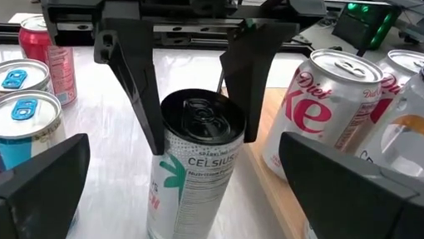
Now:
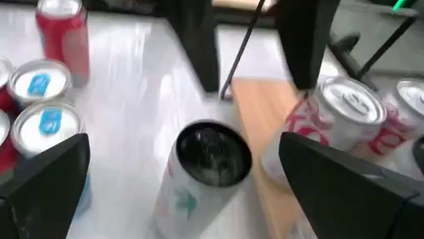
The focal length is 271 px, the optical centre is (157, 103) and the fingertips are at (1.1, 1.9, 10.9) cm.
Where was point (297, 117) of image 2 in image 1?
[292, 93]
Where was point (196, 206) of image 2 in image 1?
[186, 175]
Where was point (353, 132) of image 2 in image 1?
[355, 96]
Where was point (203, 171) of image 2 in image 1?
[193, 134]
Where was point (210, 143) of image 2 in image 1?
[199, 107]
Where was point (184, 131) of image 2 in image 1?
[169, 99]
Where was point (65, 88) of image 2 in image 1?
[44, 82]
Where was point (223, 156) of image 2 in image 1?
[213, 117]
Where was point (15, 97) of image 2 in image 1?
out of view
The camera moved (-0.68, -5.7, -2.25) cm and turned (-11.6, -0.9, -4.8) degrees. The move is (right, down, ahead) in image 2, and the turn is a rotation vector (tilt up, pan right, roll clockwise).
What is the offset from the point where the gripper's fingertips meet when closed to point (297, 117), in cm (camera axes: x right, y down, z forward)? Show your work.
Match in image 1: (292, 93)
Lens distortion: small
Corrected for the turn = (292, 93) rotated by (11.6, 0.9, 4.8) degrees = (303, 49)
Shift in y = 49 − 117 = -68 px
Pixels from centre = 49 − 103 = -54 px
Depth = (focal length × move down − pixels from centre × move ahead) / shift = (271 × (-5.7) − (-54) × (-2.25)) / (-68) = (-1544.7 − 121.5) / (-68) = -1666.2 / (-68) = 24.5 cm
Right of the camera = (x − centre x) × depth / focal length = (297 − 157) × 24.5 / 271 = 12.7 cm
Down from the camera = (y − centre y) × depth / focal length = (117 − 103) × 24.5 / 271 = 1.3 cm
From the fingertips = (right, down, depth) − fingertips = (12.7, 1.3, 24.5) − (1.1, 1.9, 10.9) = (11.6, -0.6, 13.6) cm
Between the fingers? no
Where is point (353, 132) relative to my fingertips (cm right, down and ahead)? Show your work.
Match in image 1: (355, 96)
Lens distortion: small
Corrected for the turn = (355, 96) rotated by (11.6, 0.9, 4.8) degrees = (368, 57)
Shift in y = 57 − 132 = -75 px
Pixels from centre = 57 − 103 = -46 px
Depth = (focal length × move down − pixels from centre × move ahead) / shift = (271 × (-5.7) − (-46) × (-2.25)) / (-75) = (-1544.7 − 103.5) / (-75) = -1648.2 / (-75) = 22.0 cm
Right of the camera ≈ 16.2 cm
Down from the camera ≈ 2.4 cm
From the fingertips = (right, down, depth) − fingertips = (16.2, 2.4, 22.0) − (1.1, 1.9, 10.9) = (15.1, 0.5, 11.1) cm
Between the fingers? no
